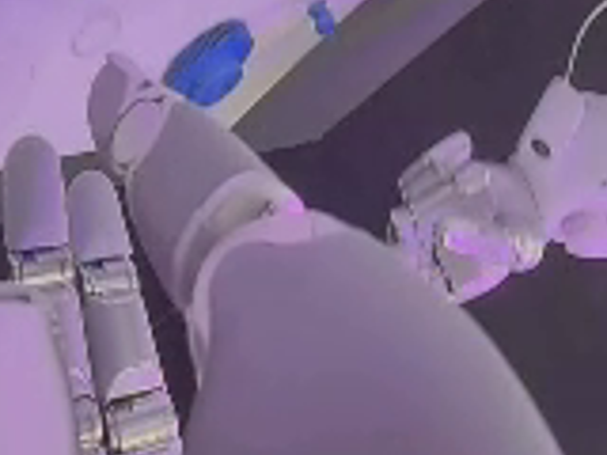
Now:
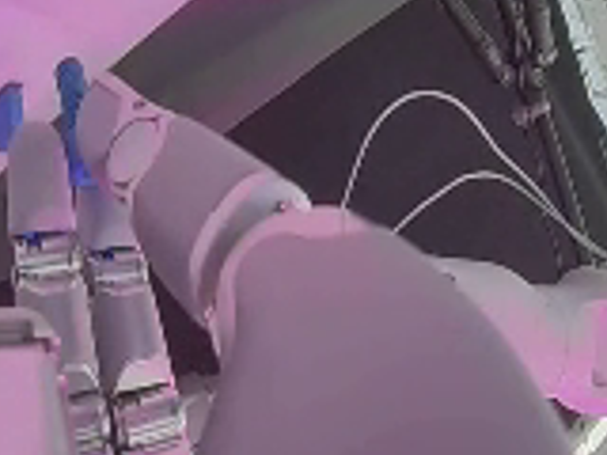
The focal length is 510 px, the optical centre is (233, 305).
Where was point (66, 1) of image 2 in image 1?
out of view
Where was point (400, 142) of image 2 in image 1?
[605, 43]
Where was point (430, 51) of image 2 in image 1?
out of view
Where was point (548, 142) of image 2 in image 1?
out of view
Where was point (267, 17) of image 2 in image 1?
out of view
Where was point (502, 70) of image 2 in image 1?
out of view
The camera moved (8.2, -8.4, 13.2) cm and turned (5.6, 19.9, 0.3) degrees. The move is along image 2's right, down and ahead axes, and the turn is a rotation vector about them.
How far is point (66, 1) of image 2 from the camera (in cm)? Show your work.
Match in image 1: out of view, so can't triangulate
Depth ~ 16.5 cm
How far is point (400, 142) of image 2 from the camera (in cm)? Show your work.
Match in image 1: (605, 43)
Lens distortion: too large to triangulate
Depth ~ 64.3 cm
